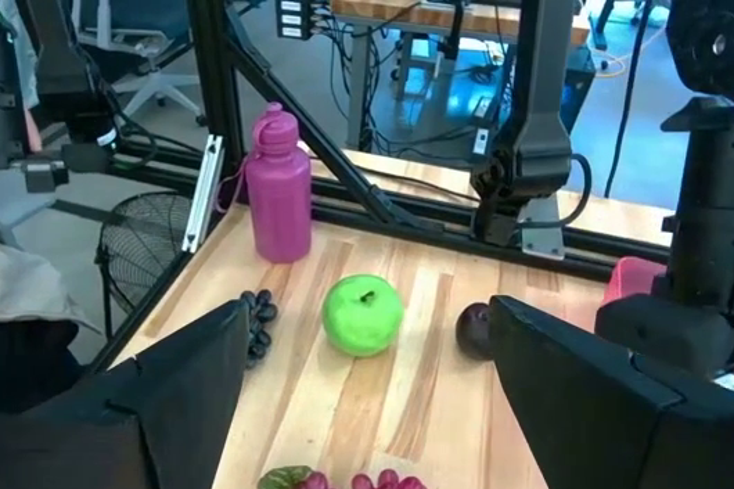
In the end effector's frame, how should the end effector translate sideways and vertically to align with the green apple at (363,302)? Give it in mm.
16 right; 148 down
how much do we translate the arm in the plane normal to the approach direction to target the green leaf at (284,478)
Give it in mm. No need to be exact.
50 left; 232 down
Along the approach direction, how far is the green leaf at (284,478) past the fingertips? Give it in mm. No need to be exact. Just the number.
163
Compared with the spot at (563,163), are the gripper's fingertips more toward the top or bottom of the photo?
bottom
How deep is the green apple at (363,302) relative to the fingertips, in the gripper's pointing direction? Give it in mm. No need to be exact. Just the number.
291
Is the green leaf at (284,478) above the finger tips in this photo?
no
